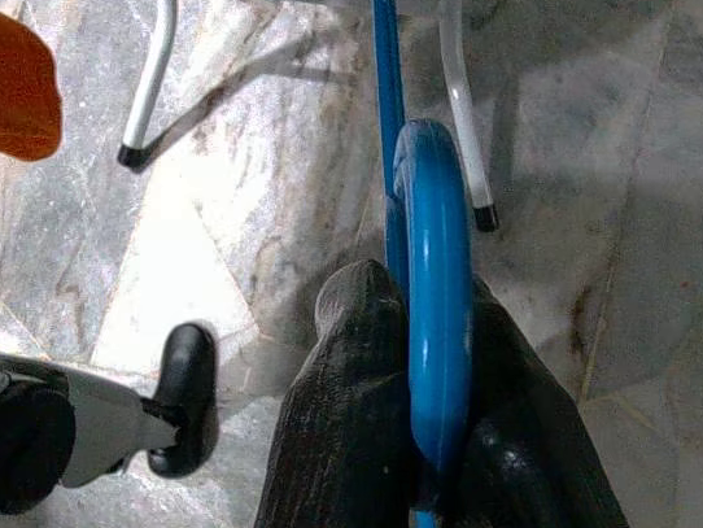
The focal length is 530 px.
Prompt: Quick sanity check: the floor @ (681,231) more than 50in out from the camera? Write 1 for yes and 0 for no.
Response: 0

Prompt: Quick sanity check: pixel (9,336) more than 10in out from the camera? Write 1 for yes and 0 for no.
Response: 1

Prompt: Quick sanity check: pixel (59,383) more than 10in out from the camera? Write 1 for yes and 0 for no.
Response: 1

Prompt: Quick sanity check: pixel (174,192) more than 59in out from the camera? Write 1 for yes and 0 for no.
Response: 0

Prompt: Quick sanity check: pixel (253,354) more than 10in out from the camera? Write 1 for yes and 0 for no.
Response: 1

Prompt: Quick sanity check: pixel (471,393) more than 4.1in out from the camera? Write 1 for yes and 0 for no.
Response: 0

